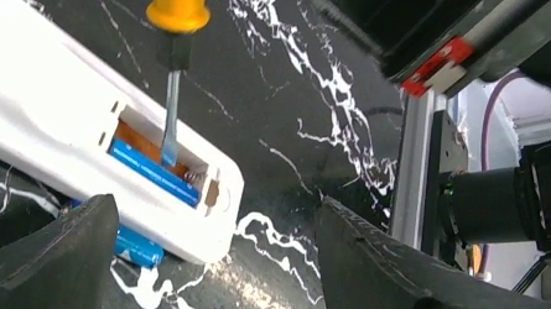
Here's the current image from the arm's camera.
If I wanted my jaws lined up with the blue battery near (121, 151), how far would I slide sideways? Left by 0.032 metres
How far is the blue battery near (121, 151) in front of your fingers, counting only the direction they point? 0.027 metres
